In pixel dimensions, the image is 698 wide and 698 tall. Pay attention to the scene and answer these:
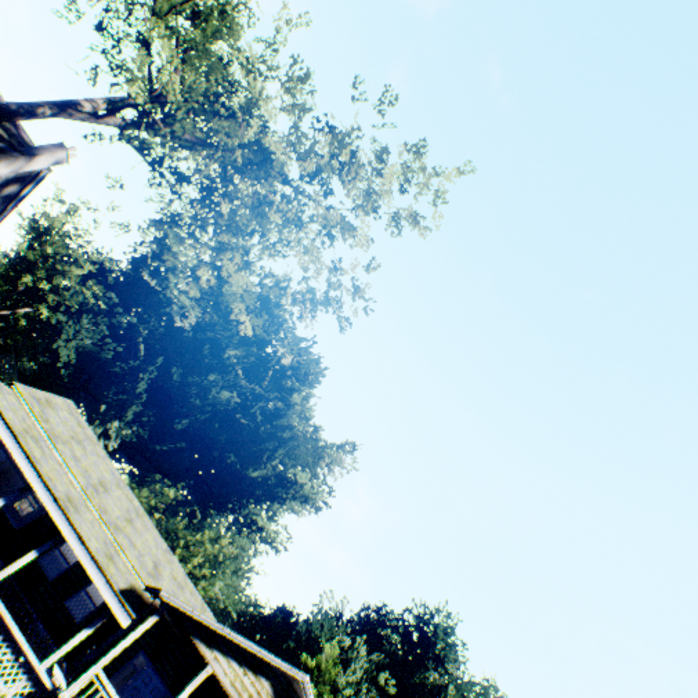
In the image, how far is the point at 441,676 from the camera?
47.6 m

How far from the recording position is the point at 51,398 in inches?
850

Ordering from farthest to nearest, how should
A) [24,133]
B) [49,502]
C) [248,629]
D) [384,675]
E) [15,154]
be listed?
[248,629] → [384,675] → [24,133] → [15,154] → [49,502]

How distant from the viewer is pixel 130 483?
242 ft

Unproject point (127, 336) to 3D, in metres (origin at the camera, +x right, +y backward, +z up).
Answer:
(-22.85, -45.11, 1.24)

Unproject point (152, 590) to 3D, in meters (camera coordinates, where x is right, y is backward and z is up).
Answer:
(-7.10, -15.80, -8.70)

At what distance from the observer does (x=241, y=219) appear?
59.0 ft

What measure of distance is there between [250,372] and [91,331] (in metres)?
16.1

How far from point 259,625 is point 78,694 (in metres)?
44.6

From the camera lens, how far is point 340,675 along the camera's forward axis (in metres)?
42.1

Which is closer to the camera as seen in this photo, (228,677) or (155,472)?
(228,677)

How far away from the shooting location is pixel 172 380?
48.7m

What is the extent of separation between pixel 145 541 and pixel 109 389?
89.3ft

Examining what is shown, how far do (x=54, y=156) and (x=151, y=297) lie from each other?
23371 mm

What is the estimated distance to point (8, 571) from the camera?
1370cm

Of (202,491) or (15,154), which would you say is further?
(202,491)

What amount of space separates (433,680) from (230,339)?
42644mm

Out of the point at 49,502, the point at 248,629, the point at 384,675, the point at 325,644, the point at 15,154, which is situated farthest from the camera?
the point at 248,629

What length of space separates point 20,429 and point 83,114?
10.9m

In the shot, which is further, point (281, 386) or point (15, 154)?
point (281, 386)

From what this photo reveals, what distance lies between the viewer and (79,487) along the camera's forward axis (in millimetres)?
18142

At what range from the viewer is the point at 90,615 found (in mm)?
17685

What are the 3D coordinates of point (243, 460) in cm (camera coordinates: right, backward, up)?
(-1289, -5330, -1357)
